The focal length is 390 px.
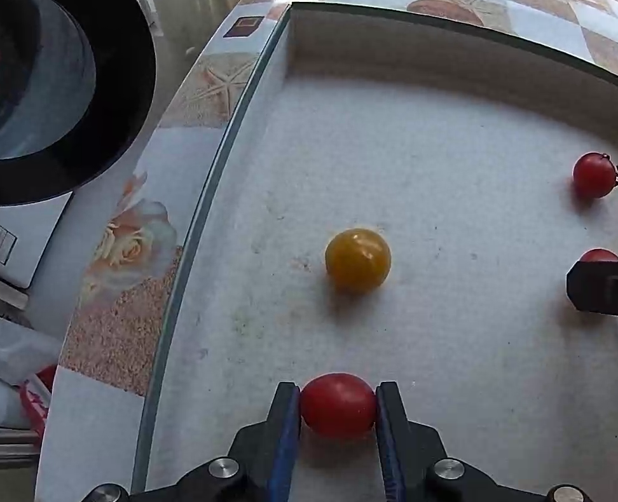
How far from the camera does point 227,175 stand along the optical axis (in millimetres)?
138

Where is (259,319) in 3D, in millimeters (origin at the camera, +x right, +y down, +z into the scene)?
(-18, 25, 142)

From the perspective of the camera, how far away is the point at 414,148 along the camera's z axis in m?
0.170

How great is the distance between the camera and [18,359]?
20.98 inches

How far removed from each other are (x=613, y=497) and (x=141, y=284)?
0.219 meters

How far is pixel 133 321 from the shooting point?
0.149 m

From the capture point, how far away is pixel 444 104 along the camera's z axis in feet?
0.595

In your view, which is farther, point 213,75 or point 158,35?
point 158,35

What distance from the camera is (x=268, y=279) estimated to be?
0.486 ft

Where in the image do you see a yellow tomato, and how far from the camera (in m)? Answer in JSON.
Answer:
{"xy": [358, 260], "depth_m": 0.128}

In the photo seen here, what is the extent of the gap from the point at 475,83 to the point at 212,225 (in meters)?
0.160

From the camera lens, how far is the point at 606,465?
105 mm

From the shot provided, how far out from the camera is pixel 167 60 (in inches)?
42.39

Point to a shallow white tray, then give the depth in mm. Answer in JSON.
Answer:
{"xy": [463, 50], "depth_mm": 177}

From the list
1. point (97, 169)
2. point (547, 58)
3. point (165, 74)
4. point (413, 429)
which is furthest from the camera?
point (165, 74)

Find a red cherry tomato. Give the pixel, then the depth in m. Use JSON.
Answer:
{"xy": [337, 404], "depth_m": 0.110}

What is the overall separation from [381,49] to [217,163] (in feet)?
0.386

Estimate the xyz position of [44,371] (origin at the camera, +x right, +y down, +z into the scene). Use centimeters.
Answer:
(-48.0, 19.9, 56.4)

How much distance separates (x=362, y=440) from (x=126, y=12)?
48.6 centimetres

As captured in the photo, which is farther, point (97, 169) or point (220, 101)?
point (97, 169)
